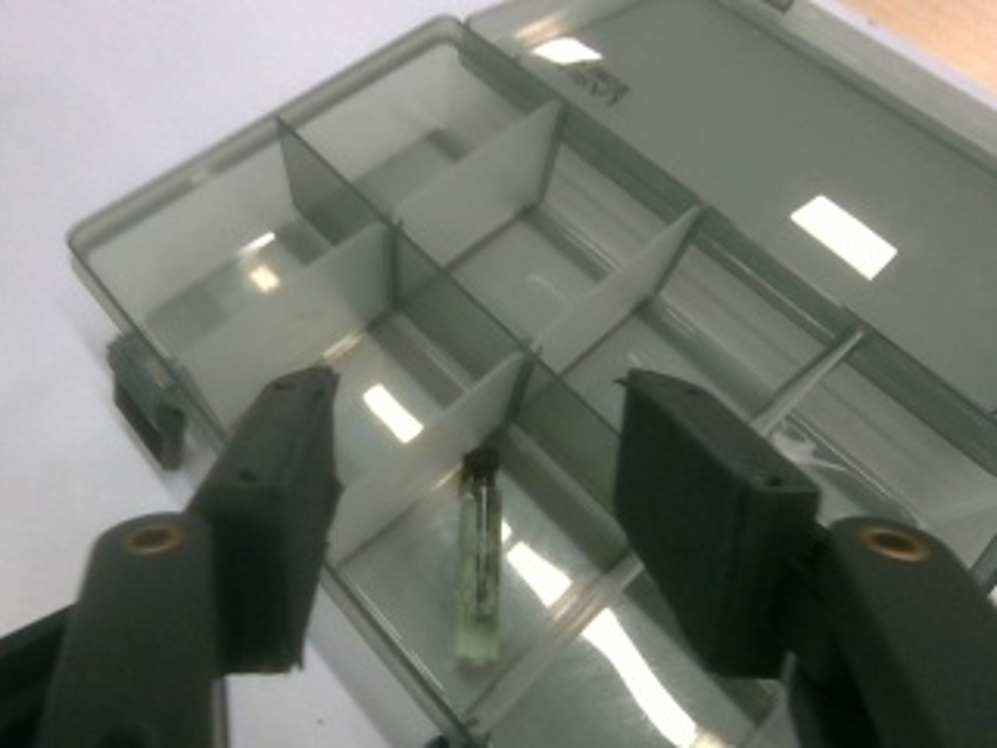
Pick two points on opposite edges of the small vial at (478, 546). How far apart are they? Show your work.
True size ≈ 5.2 cm
Opposite edges: (478, 450), (478, 665)
Size in the image = 665 − 450 = 215 px
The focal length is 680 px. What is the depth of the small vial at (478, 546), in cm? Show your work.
Distance = focal length × true size / size in the image = 680 × 5.2 / 215 = 16.4 cm
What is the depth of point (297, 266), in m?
0.210
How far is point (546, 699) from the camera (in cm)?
15.8
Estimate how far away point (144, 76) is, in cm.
24.7
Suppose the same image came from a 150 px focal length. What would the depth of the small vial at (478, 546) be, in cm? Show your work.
Distance = focal length × true size / size in the image = 150 × 5.2 / 215 = 3.6 cm
